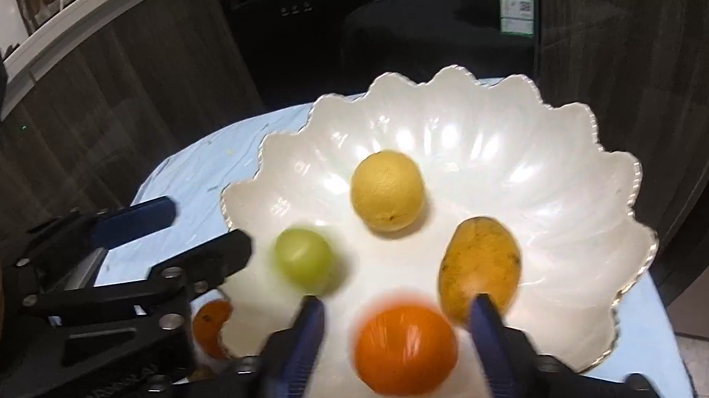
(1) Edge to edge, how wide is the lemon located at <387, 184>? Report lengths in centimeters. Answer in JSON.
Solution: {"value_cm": 5.0}
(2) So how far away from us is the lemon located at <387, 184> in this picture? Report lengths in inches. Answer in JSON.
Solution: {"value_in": 8.3}
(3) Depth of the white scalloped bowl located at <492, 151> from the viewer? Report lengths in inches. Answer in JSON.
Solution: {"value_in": 10.4}
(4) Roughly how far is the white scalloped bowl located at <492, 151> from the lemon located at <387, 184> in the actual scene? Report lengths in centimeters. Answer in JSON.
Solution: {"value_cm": 10.8}
